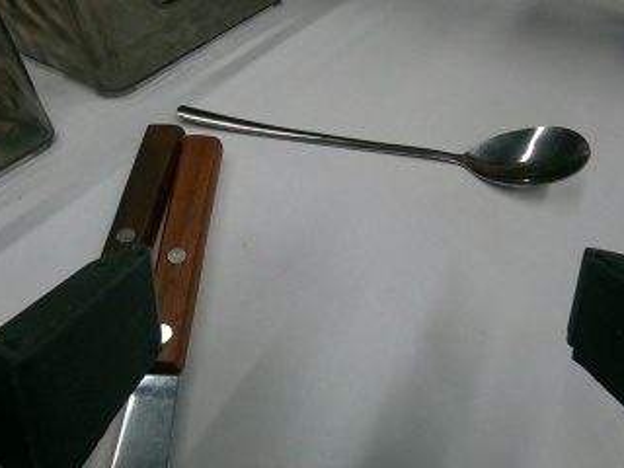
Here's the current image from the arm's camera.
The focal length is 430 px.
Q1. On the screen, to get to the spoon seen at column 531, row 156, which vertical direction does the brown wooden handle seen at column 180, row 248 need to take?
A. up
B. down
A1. A. up

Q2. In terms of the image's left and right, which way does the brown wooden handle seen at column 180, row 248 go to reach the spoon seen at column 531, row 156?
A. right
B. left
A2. A. right

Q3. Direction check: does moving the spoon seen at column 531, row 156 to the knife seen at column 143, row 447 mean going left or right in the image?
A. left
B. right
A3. A. left

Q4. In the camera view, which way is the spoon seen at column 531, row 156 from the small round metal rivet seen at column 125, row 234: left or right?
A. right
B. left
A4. A. right

